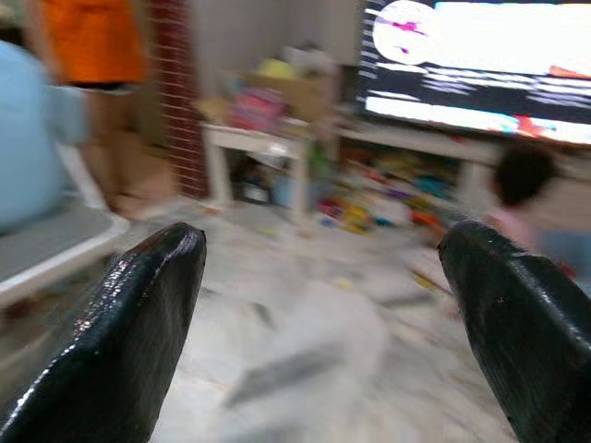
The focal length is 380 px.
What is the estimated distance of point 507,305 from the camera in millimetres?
73

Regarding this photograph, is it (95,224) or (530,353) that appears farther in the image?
(95,224)

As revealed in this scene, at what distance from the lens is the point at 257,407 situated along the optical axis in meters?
0.940

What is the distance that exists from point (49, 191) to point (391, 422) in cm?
103.0

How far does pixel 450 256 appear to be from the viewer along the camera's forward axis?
0.098 m

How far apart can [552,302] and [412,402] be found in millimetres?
1031

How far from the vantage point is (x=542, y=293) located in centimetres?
6.6

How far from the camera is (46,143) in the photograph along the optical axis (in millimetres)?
937

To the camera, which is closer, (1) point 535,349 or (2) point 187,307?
(1) point 535,349

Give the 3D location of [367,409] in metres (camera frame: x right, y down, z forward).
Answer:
(0.180, 0.483, 0.936)

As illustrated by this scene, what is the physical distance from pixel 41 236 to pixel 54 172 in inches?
6.77

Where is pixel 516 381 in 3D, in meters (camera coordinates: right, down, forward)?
(0.042, 0.031, 0.071)

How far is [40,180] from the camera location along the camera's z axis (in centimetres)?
92.5

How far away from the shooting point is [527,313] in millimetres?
67

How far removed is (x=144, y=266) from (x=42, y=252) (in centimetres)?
95.8

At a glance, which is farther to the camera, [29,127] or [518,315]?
[29,127]

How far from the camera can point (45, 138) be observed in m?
0.935

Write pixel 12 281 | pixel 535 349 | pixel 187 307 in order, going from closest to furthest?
pixel 535 349 < pixel 187 307 < pixel 12 281

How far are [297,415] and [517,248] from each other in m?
0.974

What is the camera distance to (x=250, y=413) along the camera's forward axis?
929mm

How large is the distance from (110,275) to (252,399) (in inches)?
39.46

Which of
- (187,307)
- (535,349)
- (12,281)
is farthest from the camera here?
(12,281)

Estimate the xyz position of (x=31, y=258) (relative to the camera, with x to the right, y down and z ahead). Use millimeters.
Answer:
(-592, 94, 837)
